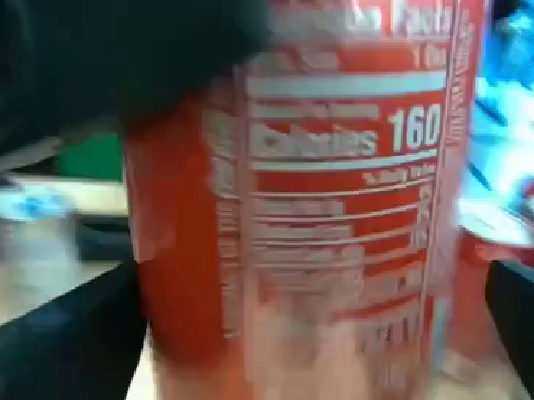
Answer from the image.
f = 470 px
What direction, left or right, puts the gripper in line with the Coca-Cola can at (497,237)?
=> right
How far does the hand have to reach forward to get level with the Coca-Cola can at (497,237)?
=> around 17.2 cm
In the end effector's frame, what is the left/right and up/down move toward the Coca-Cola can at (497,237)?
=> 12.2 cm right / 6.8 cm down
